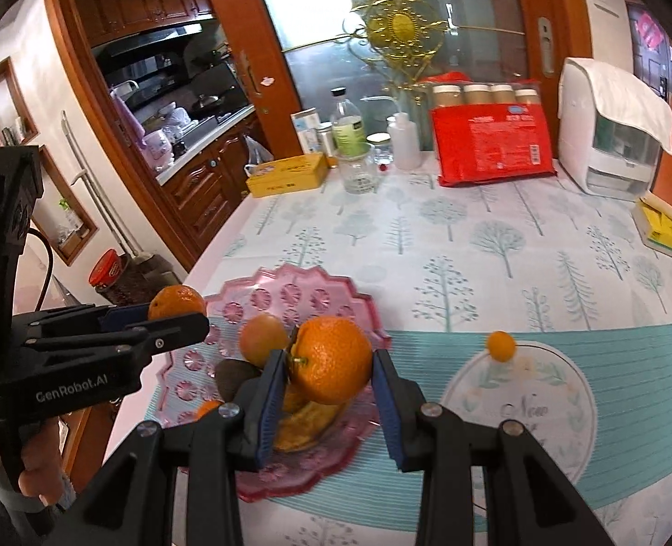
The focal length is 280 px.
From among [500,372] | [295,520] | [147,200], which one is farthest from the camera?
[147,200]

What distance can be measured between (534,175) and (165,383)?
77.3 centimetres

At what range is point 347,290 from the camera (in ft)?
1.01

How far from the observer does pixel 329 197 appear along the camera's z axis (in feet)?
1.90

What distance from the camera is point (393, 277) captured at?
0.39 m

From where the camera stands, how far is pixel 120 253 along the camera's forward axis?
1.15 metres

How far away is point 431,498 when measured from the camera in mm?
42

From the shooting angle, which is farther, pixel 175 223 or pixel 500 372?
pixel 175 223

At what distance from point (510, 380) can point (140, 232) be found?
155.2cm

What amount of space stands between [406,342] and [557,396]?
200mm

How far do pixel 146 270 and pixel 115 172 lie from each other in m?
0.59

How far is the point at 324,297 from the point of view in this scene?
13.09 inches

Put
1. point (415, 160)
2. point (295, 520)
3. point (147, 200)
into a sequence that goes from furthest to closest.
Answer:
point (147, 200), point (415, 160), point (295, 520)

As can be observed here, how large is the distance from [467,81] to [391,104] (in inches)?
9.14

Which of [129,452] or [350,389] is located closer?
[129,452]

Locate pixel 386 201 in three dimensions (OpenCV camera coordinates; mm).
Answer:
(97, -136, 520)

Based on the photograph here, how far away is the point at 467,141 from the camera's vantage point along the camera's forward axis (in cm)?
44.4

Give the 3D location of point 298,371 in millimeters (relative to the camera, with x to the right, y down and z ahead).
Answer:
(-14, 38, 104)

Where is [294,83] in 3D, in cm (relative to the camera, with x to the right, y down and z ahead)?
(-10.3, -49.7, 60.7)

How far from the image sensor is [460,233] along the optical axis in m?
0.42

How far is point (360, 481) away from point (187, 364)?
0.819 ft

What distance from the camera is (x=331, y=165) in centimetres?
67.6

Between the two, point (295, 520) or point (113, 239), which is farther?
point (113, 239)
